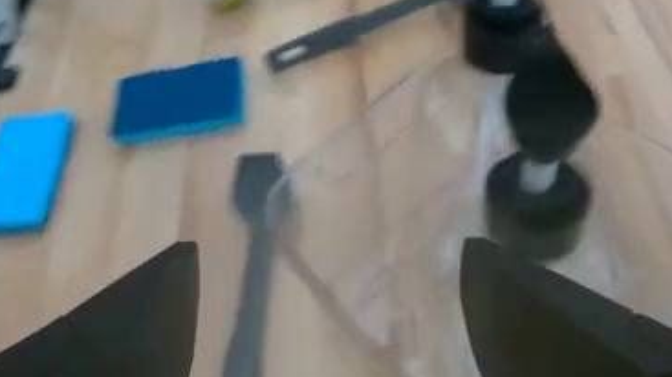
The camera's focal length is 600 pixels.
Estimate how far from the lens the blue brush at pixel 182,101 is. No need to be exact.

Roughly 468 mm

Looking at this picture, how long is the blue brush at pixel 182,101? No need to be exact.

Roughly 106 mm

